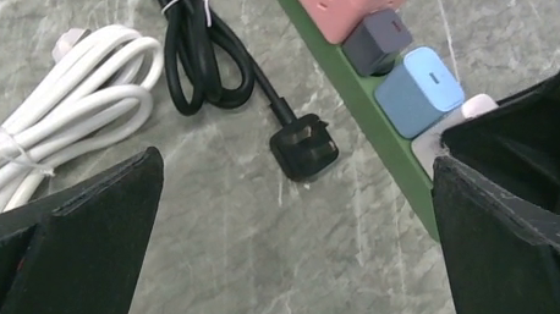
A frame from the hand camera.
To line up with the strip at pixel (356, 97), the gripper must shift right.
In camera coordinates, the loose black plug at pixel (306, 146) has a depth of twelve inches.
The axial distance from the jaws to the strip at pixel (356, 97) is five inches.
